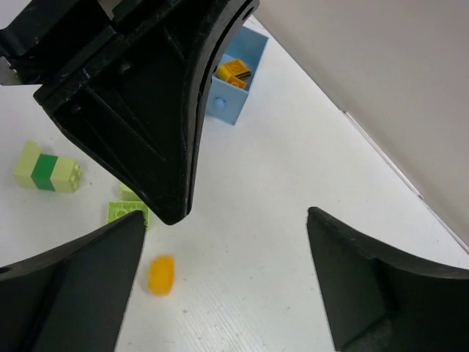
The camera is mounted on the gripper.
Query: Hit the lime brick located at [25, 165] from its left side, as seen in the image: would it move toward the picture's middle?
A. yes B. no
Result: A.
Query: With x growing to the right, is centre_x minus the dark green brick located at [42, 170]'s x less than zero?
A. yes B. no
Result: B.
